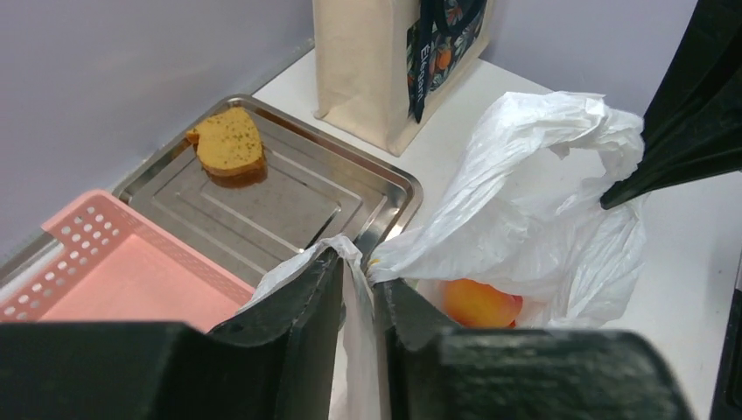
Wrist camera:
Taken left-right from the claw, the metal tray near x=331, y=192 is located 4.9 cm left.
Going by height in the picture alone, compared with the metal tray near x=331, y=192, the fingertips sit lower.
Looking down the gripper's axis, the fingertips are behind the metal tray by 26.5 cm.
